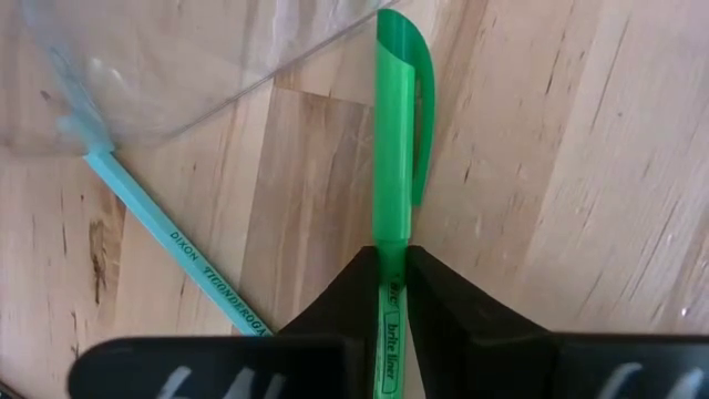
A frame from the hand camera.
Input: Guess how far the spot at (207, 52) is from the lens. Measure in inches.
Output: 4.5 inches
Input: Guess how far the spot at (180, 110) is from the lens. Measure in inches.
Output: 4.6 inches
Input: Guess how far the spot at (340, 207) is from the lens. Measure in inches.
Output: 4.6 inches
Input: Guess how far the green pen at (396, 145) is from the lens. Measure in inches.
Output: 4.1 inches
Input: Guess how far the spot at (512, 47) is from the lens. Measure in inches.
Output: 4.1 inches
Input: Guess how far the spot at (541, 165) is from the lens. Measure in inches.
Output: 4.3 inches
